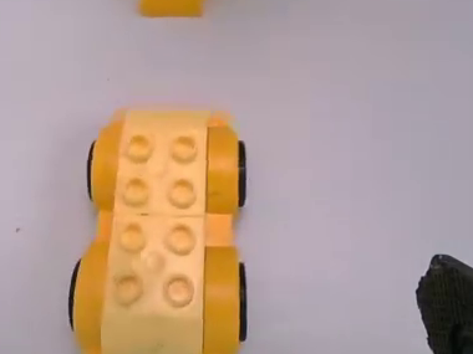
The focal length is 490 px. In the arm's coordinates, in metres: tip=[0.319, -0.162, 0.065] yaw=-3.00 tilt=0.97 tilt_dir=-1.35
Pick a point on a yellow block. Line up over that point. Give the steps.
Yellow block: pixel (152, 321)
Spot straight below the gripper: (210, 316)
Gap right in the picture ≈ -0.018 m
Gap up in the picture ≈ -0.001 m
Picture right, in the arm's axes = (cos(yaw), sin(yaw)) = (cos(-3.00), sin(-3.00)) = (-0.990, -0.141)
Picture up, in the arm's axes = (-sin(yaw), cos(yaw)) = (0.141, -0.990)
Move = gap right * picture right + gap up * picture up = -0.018 * (-0.990, -0.141) + (-0.001) * (0.141, -0.990) = (0.018, 0.004) m
Goal = tip + move = (0.319, -0.162) + (0.018, 0.004) = (0.337, -0.158) m
Length of the move = sqrt(0.018^2 + 0.004^2) = 0.018 m
Lined up before the move (within 0.02 m)? 0.018 < 0.02, so yes
